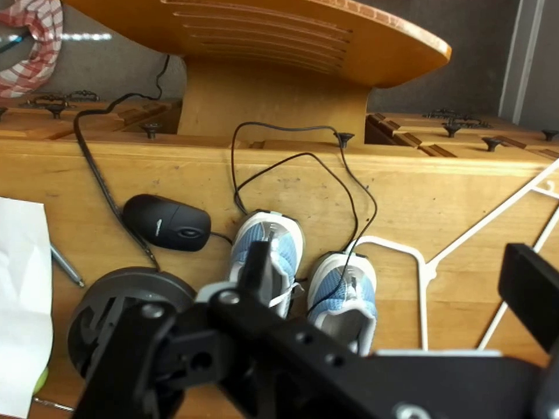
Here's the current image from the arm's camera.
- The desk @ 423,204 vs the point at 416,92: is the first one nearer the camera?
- Yes
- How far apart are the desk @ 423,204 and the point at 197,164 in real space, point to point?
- roughly 285 mm
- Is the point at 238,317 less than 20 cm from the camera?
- Yes
